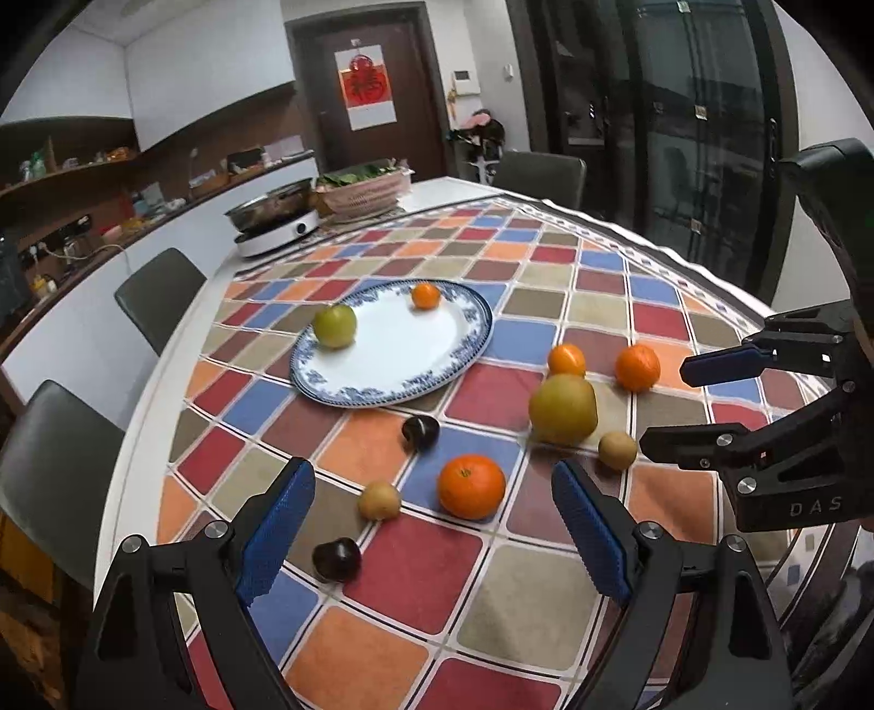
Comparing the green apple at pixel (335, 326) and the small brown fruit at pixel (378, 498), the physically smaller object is the small brown fruit.
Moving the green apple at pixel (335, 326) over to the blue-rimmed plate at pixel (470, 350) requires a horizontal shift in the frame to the right.
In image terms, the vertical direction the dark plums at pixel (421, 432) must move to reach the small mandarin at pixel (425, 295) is up.
